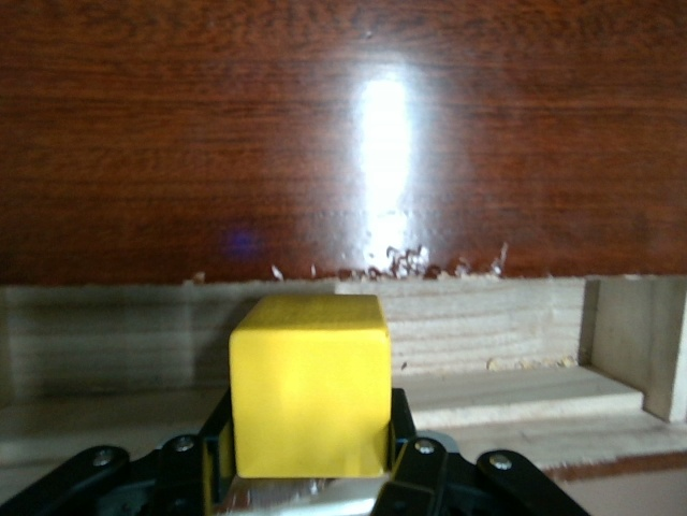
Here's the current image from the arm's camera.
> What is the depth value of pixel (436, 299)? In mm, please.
218
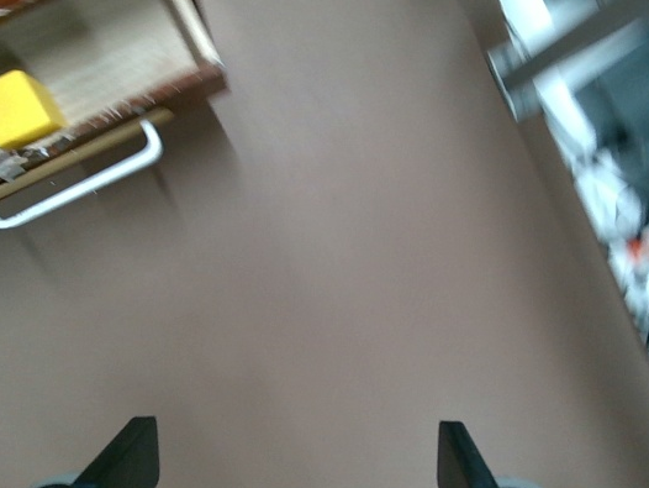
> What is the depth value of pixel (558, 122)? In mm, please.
519
